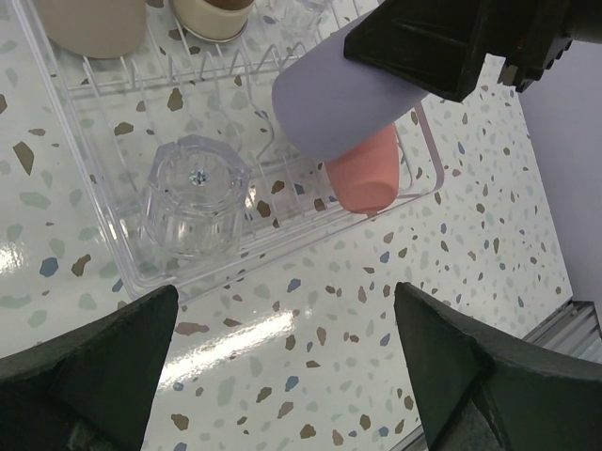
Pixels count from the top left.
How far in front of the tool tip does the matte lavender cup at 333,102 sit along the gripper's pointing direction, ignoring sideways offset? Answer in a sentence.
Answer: The axial distance from the jaws to the matte lavender cup at 333,102 is 136 mm.
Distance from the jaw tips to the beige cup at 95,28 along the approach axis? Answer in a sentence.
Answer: The along-axis distance from the fingertips to the beige cup at 95,28 works out to 219 mm.
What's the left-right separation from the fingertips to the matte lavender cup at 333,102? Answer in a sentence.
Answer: Laterally, the matte lavender cup at 333,102 lies away from the gripper tips by 26 mm right.
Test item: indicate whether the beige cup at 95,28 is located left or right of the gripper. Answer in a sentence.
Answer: Aligning the TCP with the beige cup at 95,28 requires a shift to the left.
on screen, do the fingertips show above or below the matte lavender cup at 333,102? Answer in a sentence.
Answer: The fingertips appear below the matte lavender cup at 333,102 in the 2D image.
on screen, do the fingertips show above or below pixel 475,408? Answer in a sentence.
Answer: In the picture, the fingertips are above pixel 475,408.
